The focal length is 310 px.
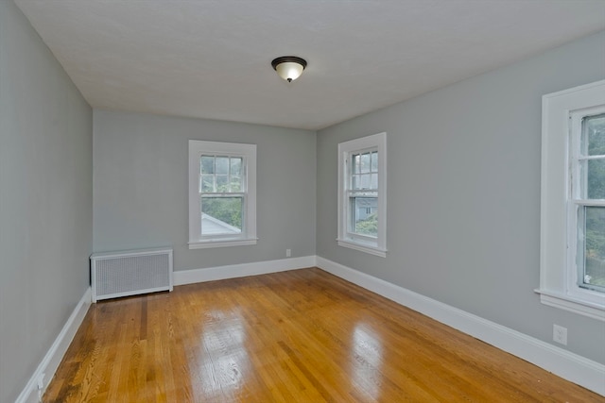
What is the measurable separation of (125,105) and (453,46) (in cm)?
374

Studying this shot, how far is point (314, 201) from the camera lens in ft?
18.7

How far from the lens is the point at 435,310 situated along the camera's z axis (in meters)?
3.37

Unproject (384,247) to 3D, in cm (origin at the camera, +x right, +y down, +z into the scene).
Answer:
(107, 61, 409)

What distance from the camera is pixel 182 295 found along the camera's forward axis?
13.6 ft

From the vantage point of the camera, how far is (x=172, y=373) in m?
2.40

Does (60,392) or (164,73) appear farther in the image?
(164,73)

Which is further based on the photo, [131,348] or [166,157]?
[166,157]

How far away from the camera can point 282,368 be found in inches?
96.9

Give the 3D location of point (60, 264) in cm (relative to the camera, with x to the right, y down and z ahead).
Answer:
(-210, 55, 271)

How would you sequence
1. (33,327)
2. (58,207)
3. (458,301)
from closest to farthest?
(33,327)
(58,207)
(458,301)

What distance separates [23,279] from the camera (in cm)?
192

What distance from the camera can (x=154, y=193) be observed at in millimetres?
4469

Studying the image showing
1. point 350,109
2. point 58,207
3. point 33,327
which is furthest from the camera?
point 350,109

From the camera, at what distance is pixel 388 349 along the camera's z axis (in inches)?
108

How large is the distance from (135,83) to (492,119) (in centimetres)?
348

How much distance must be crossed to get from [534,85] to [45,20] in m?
3.59

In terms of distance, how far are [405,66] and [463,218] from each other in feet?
5.18

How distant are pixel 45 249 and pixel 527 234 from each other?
150 inches

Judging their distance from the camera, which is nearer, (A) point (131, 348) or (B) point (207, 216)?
(A) point (131, 348)

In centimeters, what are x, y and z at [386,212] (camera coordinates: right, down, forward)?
(109, 15, 407)

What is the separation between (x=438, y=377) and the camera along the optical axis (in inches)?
91.9

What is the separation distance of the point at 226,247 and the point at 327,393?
3.16m
